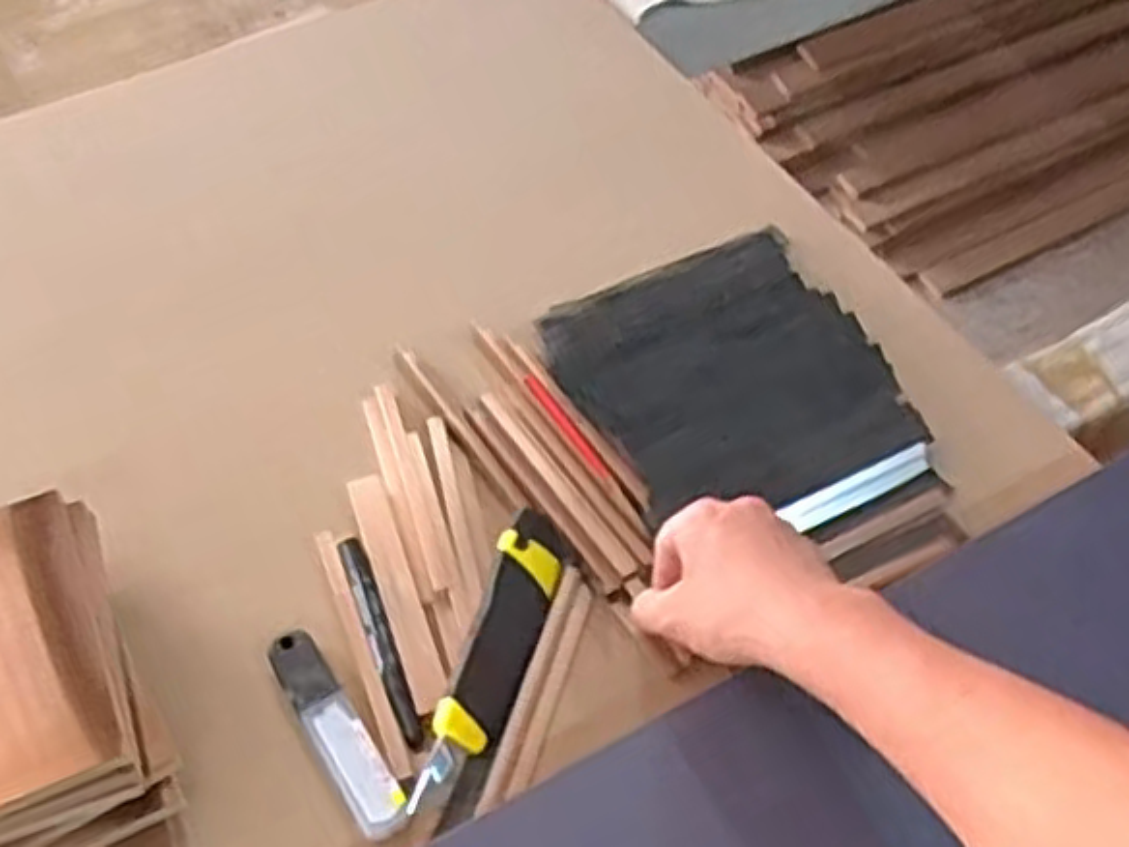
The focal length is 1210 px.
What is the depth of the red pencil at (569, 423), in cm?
76.7
